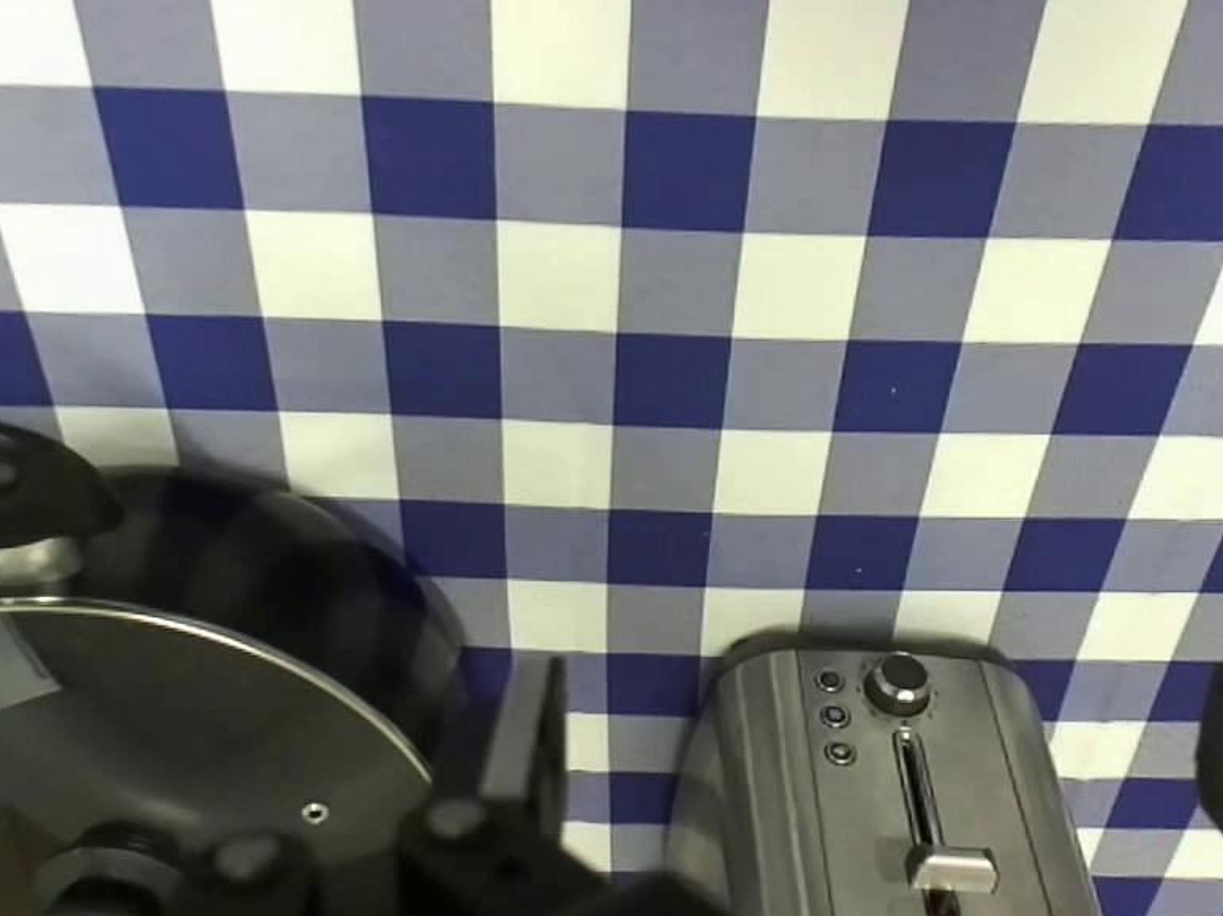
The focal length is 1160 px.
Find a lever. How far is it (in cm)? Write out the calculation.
Position in the image: (952, 869)
Edges: (905, 866), (995, 872)
Apparent size = √((995 − 905)² + (872 − 866)²) = 90 px
True size ≈ 3.1 cm
Depth = focal length × true size / apparent size = 1160 × 3.1 / 90 = 40.0 cm
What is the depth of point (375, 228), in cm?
41.5
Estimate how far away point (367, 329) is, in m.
0.439
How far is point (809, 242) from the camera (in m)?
0.418
